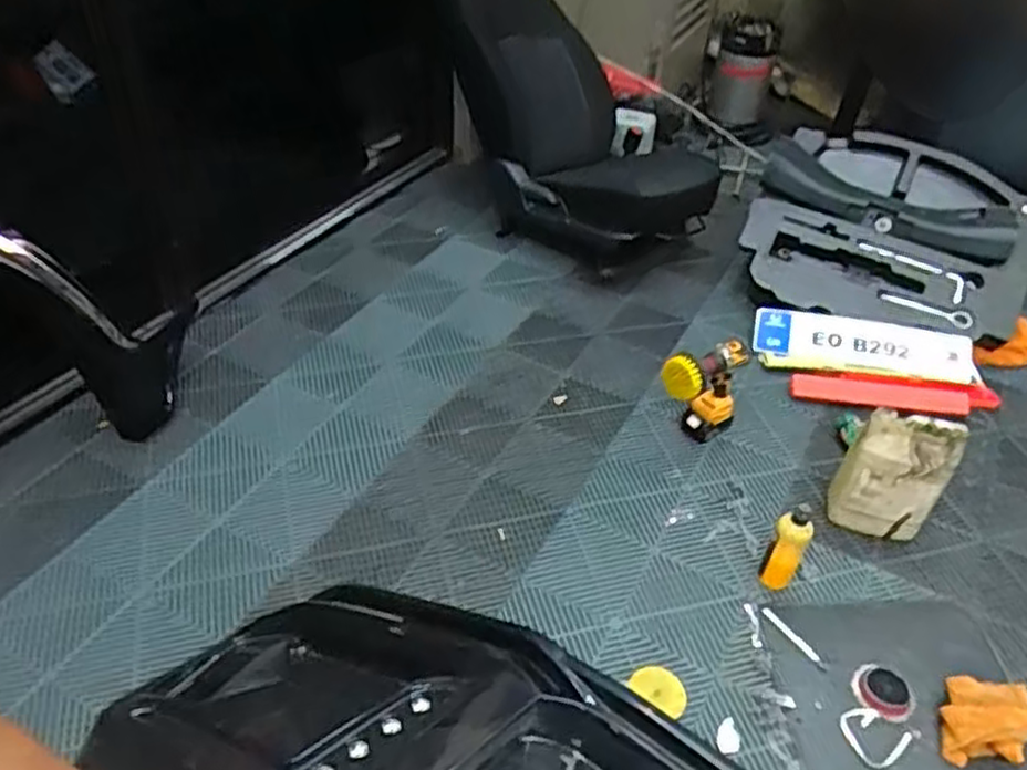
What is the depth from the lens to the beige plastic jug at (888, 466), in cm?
169.1
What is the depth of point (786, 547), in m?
1.55
